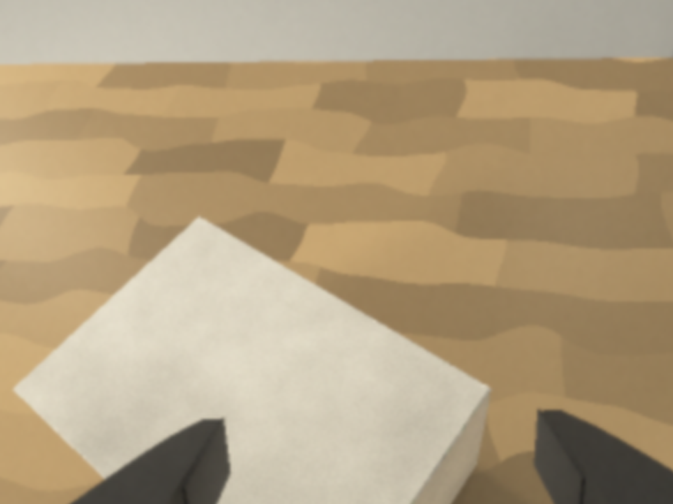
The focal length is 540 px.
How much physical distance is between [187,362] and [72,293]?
0.190 meters

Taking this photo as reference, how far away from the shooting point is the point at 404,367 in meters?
0.182

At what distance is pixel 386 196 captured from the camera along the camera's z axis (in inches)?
14.09

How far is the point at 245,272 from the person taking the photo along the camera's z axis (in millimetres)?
219

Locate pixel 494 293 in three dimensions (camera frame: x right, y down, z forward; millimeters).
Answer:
(90, 24, 299)

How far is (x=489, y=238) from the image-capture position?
0.323 meters

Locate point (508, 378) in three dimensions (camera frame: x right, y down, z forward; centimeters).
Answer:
(8.9, 6.5, 26.7)

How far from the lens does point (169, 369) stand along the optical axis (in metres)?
0.197

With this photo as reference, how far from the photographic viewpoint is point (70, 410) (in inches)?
7.61

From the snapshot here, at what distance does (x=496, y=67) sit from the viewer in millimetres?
420

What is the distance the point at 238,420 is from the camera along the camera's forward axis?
0.180 m

